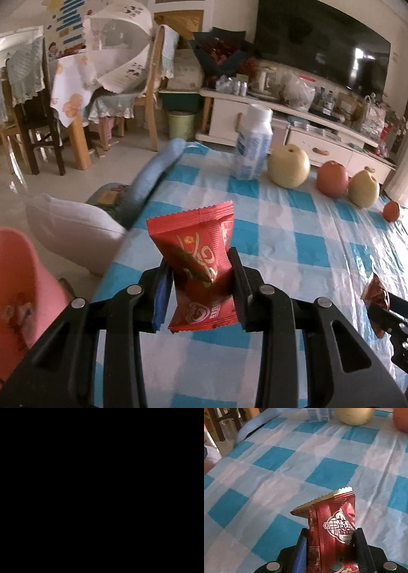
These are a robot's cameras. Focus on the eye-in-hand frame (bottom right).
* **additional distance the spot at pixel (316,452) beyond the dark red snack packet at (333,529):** 16.1 cm
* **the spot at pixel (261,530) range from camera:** 19.2 cm
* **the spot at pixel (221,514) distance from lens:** 22.4 cm
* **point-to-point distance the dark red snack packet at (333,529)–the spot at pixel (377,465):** 15.1 cm
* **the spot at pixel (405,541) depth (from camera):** 14.3 cm
